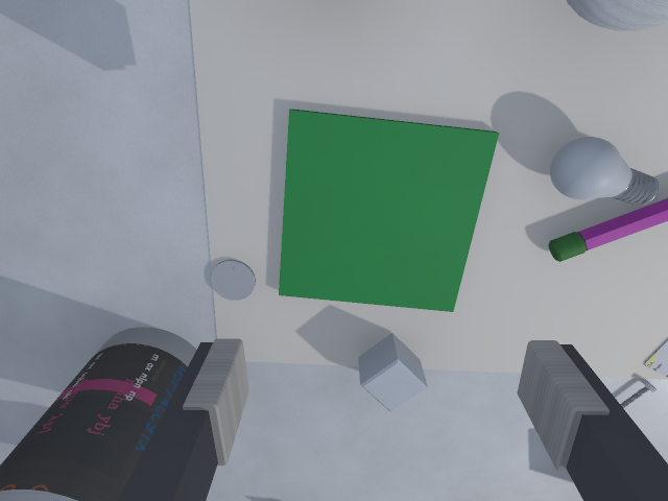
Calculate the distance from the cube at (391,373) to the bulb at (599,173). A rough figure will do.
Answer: about 13 cm
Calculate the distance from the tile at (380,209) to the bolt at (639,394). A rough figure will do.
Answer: about 19 cm
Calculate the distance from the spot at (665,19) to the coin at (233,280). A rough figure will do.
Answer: about 20 cm
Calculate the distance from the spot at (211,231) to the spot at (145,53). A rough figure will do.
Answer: about 8 cm
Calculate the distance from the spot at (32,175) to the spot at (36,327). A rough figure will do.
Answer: about 9 cm
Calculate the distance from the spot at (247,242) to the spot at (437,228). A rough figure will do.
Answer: about 9 cm
